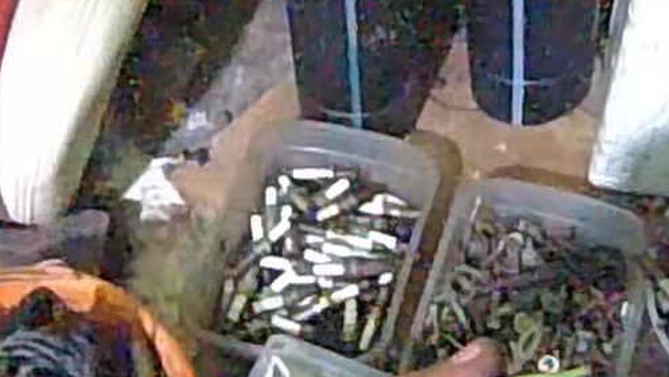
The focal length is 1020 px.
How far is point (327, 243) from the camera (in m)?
0.88
